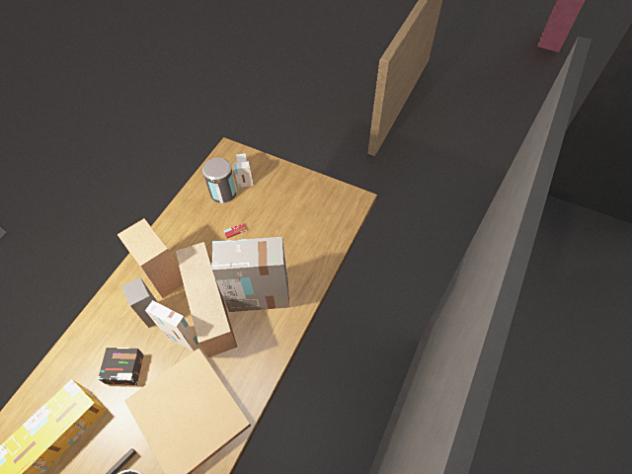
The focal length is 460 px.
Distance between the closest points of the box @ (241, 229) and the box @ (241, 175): 12.6 cm
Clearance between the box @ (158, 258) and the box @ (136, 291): 1.3 cm
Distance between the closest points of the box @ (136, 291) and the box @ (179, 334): 3.3 cm
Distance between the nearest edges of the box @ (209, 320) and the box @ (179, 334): 0.9 cm
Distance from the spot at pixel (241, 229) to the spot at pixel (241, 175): 15.4 cm
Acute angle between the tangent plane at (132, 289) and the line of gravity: 90 deg
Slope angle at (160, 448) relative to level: 0 deg
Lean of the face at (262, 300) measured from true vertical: 0 deg
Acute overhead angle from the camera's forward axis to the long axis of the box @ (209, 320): 20 deg
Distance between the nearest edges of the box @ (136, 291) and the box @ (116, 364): 6.2 cm
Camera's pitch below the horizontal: 58 deg
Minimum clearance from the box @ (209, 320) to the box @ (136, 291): 7.1 cm
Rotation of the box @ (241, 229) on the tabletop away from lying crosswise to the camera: 26 deg
